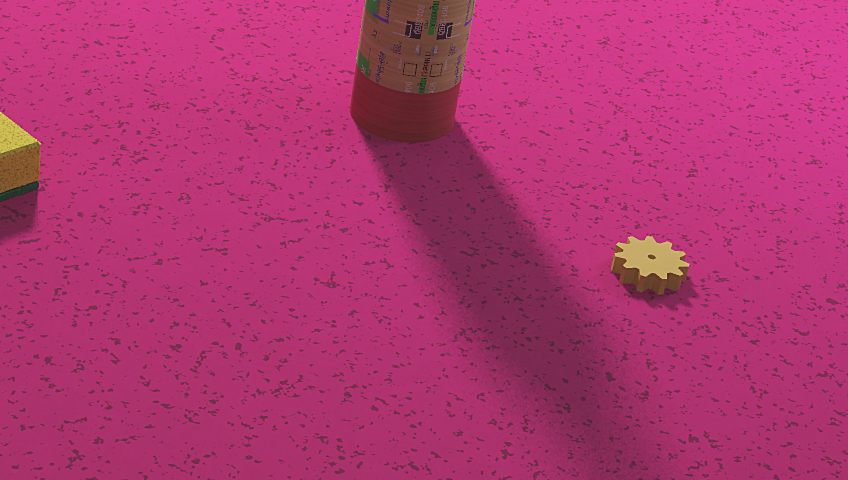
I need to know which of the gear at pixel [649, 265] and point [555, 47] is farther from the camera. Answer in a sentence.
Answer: Checking the gear at pixel [649, 265] against point [555, 47], the farther from the camera turns out to be point [555, 47].
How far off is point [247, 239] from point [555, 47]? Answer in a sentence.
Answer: Taking depth into account, point [555, 47] and point [247, 239] are 0.39 m apart.
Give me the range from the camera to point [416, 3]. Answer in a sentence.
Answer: The distance between the lens and point [416, 3] is 1.39 m.
